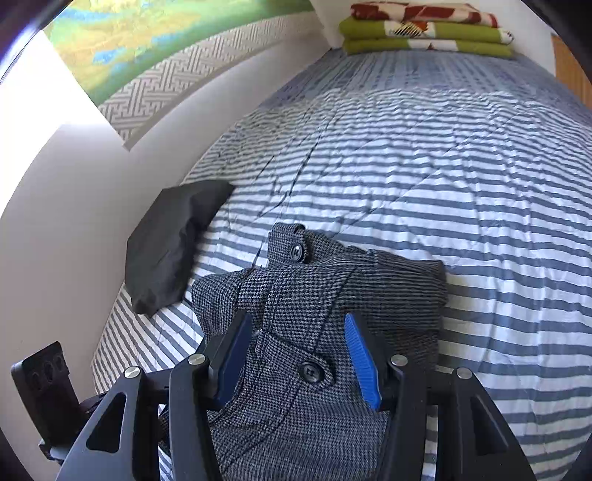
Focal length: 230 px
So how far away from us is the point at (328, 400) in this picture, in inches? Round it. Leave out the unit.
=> 5
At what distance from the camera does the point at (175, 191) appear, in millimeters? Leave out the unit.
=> 436
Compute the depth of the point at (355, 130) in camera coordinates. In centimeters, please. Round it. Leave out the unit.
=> 36
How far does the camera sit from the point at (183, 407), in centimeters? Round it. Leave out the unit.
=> 5
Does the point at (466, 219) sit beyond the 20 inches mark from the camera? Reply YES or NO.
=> NO
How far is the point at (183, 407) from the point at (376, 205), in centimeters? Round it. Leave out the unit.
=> 26
